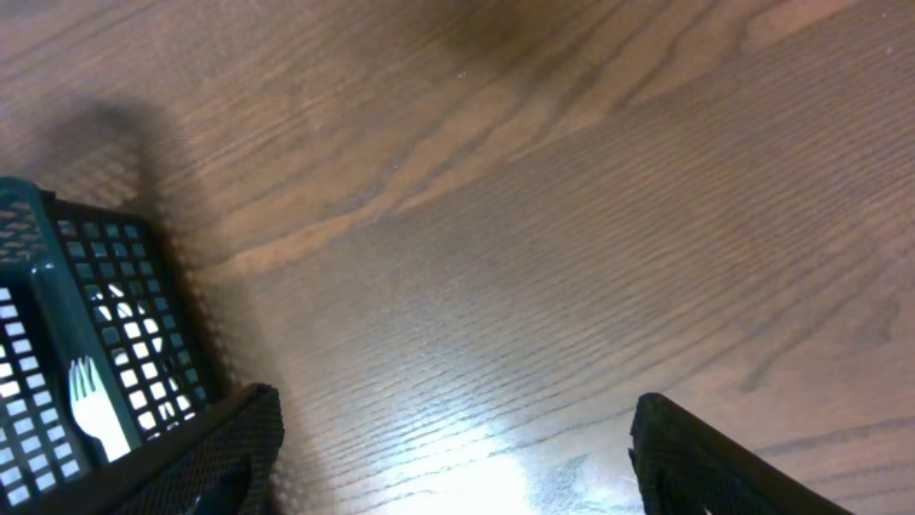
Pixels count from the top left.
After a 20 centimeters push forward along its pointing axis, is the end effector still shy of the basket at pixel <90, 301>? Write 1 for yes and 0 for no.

0

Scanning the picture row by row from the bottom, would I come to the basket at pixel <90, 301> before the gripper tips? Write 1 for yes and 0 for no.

0

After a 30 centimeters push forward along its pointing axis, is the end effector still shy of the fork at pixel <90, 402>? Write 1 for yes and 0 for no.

0

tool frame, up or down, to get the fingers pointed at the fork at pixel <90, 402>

down

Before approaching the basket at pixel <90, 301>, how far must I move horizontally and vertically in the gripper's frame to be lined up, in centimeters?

18.6 left; 4.7 down

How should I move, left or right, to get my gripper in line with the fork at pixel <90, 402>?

left

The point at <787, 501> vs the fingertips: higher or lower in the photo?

lower

